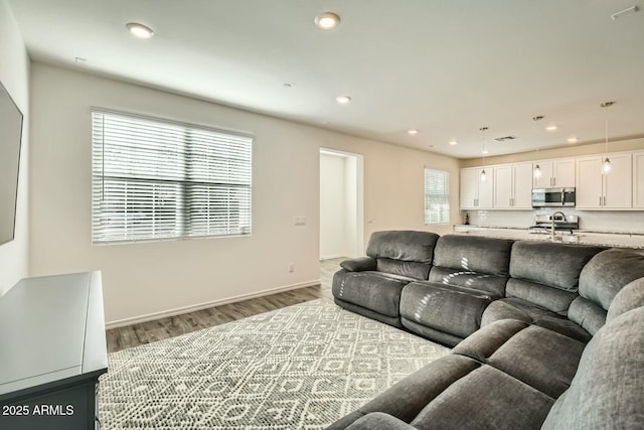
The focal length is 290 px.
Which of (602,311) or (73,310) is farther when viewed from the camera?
(602,311)

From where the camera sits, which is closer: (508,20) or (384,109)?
(508,20)

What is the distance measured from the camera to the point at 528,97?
11.8 feet

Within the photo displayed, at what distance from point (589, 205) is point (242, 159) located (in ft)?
22.1

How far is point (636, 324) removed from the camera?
856 millimetres

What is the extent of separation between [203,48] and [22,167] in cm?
184

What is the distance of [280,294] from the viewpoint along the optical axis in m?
4.32

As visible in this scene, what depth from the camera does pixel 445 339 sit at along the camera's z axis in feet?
8.35

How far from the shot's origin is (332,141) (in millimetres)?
5180

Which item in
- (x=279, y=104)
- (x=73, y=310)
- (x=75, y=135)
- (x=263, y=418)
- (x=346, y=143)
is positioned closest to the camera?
(x=73, y=310)

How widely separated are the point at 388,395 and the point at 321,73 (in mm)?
2816

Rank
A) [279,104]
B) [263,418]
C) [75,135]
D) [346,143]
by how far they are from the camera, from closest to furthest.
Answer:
[263,418] < [75,135] < [279,104] < [346,143]

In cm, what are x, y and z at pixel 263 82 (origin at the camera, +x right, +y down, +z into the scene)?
(-64, -144, 318)

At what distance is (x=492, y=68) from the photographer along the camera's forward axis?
9.39 feet

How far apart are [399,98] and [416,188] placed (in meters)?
3.48

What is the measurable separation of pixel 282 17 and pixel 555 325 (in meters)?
2.82

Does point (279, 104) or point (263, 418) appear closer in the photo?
point (263, 418)

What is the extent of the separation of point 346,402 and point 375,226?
14.2ft

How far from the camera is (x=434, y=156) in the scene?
7.32m

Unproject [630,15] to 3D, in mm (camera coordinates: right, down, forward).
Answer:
(2144, -1385, 2031)

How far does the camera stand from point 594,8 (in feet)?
6.50

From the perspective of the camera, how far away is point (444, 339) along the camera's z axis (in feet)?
8.38

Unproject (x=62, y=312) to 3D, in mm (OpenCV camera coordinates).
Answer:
(-1265, 476, 1426)
